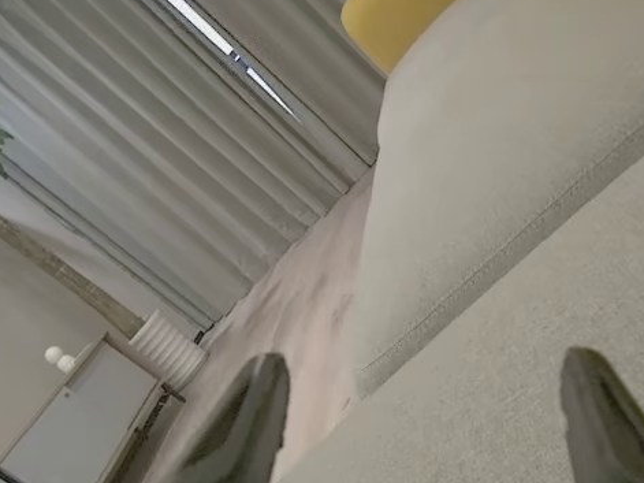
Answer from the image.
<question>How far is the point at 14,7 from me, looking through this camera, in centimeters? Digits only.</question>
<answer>394.9</answer>
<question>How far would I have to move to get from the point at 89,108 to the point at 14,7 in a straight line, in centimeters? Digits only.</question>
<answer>61.0</answer>
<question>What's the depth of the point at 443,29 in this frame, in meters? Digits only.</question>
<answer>2.146</answer>
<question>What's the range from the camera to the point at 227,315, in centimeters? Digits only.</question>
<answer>429.4</answer>
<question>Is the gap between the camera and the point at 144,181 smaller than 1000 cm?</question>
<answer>yep</answer>
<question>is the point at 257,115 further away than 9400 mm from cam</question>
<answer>nope</answer>
